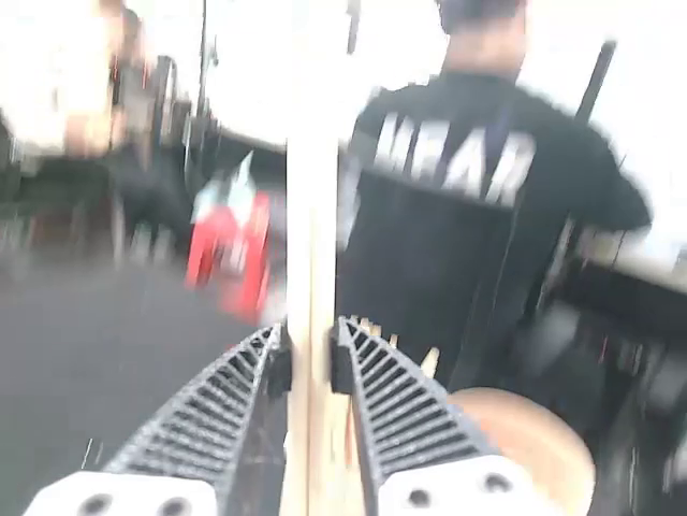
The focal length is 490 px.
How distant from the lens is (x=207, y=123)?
1968mm

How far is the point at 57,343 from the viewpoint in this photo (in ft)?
1.675

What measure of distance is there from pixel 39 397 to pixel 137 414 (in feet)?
0.292

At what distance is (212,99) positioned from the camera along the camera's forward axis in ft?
6.673

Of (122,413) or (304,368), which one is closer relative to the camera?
(304,368)

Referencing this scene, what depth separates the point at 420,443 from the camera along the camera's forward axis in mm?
88

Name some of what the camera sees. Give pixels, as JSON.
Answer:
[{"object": "chopstick", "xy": [312, 268]}]

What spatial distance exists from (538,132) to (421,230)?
0.231m

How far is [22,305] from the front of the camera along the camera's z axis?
0.561 meters

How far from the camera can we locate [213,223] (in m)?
1.599

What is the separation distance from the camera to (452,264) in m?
0.813

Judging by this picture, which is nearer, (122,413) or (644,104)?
(122,413)

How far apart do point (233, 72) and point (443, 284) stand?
171.1 cm

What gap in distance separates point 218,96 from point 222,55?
0.221 m

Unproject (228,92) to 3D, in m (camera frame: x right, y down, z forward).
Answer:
(-0.475, -0.692, 2.130)

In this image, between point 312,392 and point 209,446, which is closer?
point 209,446

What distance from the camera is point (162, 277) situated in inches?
26.37

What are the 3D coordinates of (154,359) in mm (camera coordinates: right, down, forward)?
(-192, 113, 513)
